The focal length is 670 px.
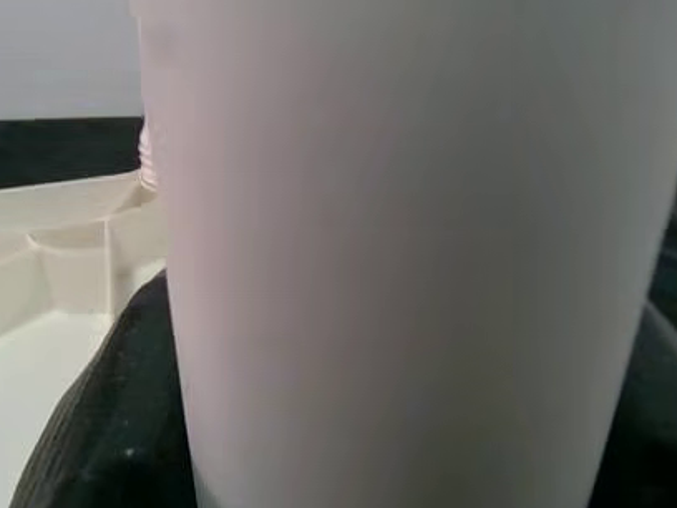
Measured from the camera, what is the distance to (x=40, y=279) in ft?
1.002

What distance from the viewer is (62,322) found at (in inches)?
11.64

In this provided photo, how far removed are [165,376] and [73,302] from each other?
262 millimetres

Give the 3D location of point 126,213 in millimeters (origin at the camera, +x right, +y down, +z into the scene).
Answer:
(-103, -20, 321)

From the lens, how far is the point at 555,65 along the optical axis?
4.8 centimetres

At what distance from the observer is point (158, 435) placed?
0.191ft

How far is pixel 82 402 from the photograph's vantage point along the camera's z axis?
62 millimetres

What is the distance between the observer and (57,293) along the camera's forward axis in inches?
11.96

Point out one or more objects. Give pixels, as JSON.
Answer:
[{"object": "leg", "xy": [417, 186]}]

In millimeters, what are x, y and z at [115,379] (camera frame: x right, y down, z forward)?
(-21, 12, 63)

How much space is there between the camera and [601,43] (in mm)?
48

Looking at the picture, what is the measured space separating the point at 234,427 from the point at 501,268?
0.083 feet

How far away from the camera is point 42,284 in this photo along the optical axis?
0.304m

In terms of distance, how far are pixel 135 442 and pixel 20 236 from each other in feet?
0.968
